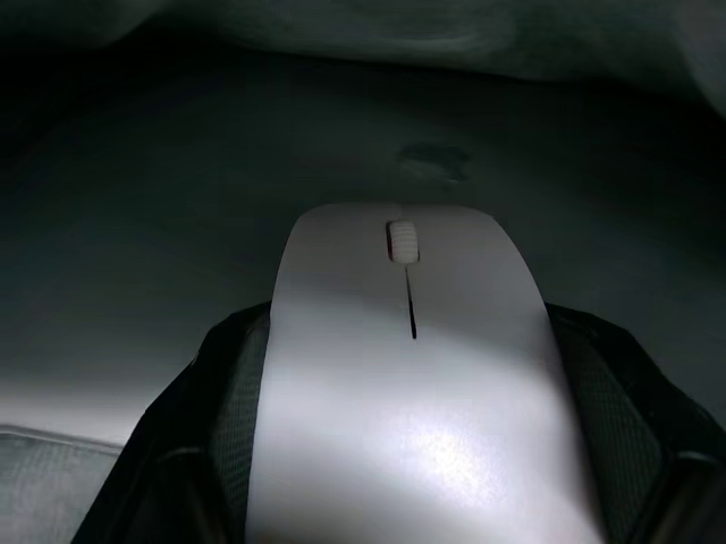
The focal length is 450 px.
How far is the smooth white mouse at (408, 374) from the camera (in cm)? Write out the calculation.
Actual size ~ 5.2 cm
Endpoints: (263, 374), (563, 374)
Size in the image = 563 - 263 = 300 px
Depth = focal length * actual size / size in the image = 450 * 5.2 / 300 = 7.8 cm
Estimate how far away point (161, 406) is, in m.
0.064
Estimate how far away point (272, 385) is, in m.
0.074
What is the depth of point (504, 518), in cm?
6.3
